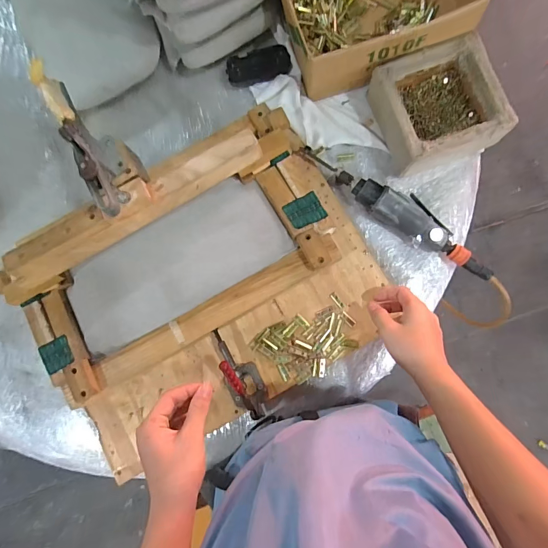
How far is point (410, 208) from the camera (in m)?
0.572
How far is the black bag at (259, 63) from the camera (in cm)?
65.1
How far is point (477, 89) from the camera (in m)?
0.546
